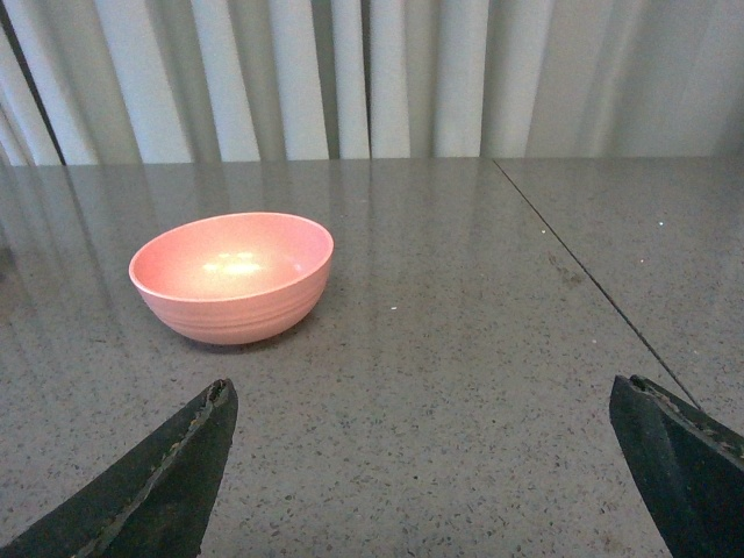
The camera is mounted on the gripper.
depth of the tabletop at column 593, row 279 ... 0.39 metres
the bowl at column 233, row 276 camera depth ... 0.38 metres
the bowl at column 233, row 276 aperture needed ... 0.12 metres
